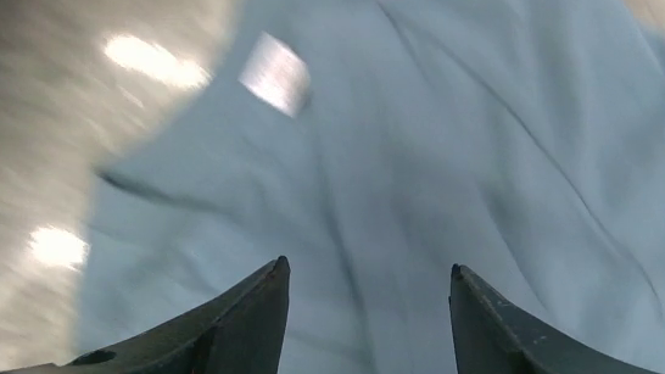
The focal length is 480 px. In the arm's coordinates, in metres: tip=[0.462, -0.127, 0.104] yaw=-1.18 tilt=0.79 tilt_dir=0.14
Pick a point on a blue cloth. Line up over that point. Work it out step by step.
Blue cloth: at (493, 122)
Going straight down, the gripper lands at: (334, 230)
Error right in the picture ≈ 0.080 m
Error up in the picture ≈ 0.055 m
Picture right, in the arm's axes = (cos(yaw), sin(yaw)) = (cos(-1.18), sin(-1.18)) = (0.381, -0.925)
Picture up, in the arm's axes = (-sin(yaw), cos(yaw)) = (0.925, 0.381)
Move = error right · picture right + error up · picture up = 0.080 · (0.381, -0.925) + 0.055 · (0.925, 0.381) = (0.081, -0.053) m
Goal = tip + move = (0.462, -0.127) + (0.081, -0.053) = (0.543, -0.180) m
Length of the move = √(0.081² + (-0.053)²) = 0.097 m
Lined up before the move (within 0.02 m)? 0.097 ≥ 0.02, so no
